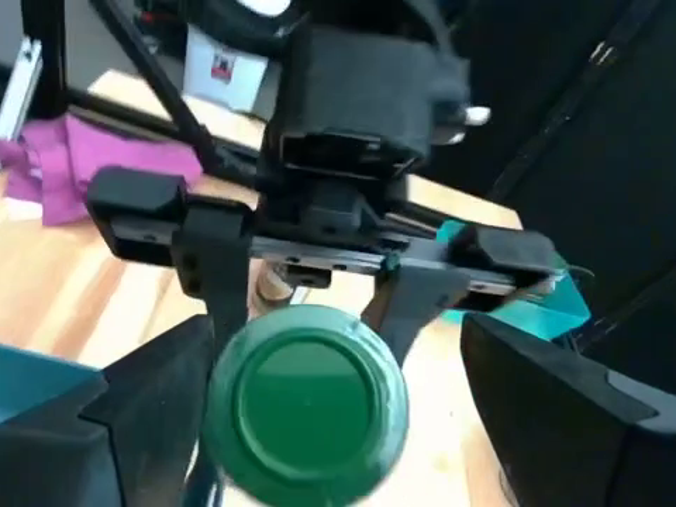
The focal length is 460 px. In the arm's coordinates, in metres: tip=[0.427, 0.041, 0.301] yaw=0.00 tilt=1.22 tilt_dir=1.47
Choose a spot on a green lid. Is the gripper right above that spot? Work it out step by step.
Green lid: pixel (307, 402)
Where the gripper would land: (337, 333)
Offset right in the picture ≈ -0.005 m
Offset up in the picture ≈ -0.015 m
Picture right, in the arm's axes = (cos(yaw), sin(yaw)) = (cos(0.00), sin(0.00)) = (1.000, 0.000)
Picture up, in the arm's axes = (-sin(yaw), cos(yaw)) = (0.000, 1.000)
Move = offset right × picture right + offset up × picture up = -0.005 × (1.000, 0.000) + (-0.015) × (0.000, 1.000) = (-0.005, -0.015) m
New position = tip + move = (0.427, 0.041) + (-0.005, -0.015) = (0.422, 0.026) m
Distance to move = √((-0.005)² + (-0.015)²) = 0.016 m
Lined up (within 0.02 m)? 0.016 < 0.02, so yes
